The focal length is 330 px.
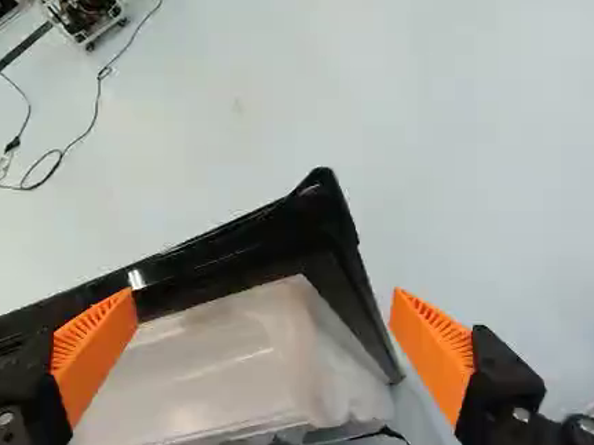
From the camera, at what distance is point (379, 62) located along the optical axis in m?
1.404

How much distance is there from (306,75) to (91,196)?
120.6 centimetres

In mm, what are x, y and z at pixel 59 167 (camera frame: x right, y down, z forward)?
(-1384, -322, 1789)

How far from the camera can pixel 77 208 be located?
154.9 centimetres

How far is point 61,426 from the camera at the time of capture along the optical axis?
10.9cm

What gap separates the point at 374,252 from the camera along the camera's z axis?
1.005 metres

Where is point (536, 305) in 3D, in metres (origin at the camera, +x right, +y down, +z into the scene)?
(0.565, 0.197, 0.830)

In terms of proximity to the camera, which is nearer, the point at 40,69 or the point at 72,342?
the point at 72,342

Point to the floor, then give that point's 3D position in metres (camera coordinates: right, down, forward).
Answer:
[502, 58], at (0.720, -0.579, 1.223)

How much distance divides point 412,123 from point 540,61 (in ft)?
1.498

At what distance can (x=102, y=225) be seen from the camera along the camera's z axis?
1431mm

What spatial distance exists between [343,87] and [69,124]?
1.779 meters

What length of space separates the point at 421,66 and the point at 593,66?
0.516m

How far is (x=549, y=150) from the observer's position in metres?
1.009

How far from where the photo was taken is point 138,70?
6.725 ft

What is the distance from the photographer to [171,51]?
6.668ft

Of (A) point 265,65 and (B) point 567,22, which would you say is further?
(A) point 265,65

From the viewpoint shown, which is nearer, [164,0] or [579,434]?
[579,434]
